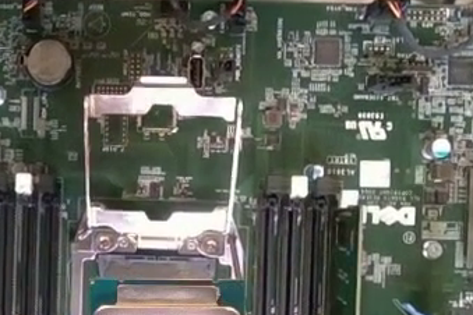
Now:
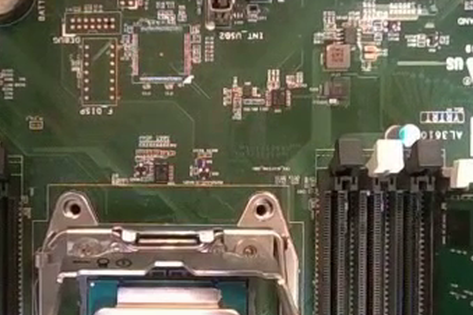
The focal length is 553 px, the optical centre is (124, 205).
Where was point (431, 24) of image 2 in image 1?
[336, 98]
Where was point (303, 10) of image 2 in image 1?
[252, 86]
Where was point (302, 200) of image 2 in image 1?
[247, 212]
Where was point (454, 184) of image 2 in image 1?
[340, 205]
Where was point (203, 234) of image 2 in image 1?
[180, 233]
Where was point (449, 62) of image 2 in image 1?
[347, 123]
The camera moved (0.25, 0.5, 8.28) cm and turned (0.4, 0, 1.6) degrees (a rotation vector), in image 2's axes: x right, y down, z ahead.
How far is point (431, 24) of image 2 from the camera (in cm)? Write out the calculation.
Match in image 1: (336, 98)
Lens distortion: too large to triangulate
Depth ~ 15.8 cm
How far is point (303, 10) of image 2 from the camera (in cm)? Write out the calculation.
Match in image 1: (252, 86)
Lens distortion: small
With the camera's turn undone = (252, 86) rotated by (-0.4, 0, -1.6) degrees = (248, 87)
Shift in y = 87 - 10 = 77 px
Pixels from centre = 87 - 205 = -118 px
Depth = (focal length * move down - pixels from centre * move ahead) / shift = (553 * 0.5 - (-118) * 8.28) / 77 = (276.5 - (-977.04)) / 77 = 1253.54 / 77 = 16.3 cm
